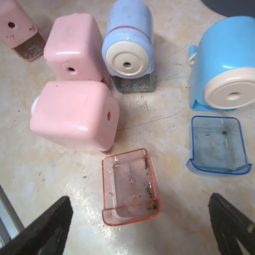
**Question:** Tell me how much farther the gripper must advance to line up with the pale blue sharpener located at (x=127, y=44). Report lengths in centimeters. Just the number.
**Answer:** 9.4

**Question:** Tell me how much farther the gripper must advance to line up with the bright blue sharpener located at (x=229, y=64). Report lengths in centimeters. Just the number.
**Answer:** 6.9

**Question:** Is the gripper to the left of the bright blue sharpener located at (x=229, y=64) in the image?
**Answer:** Yes

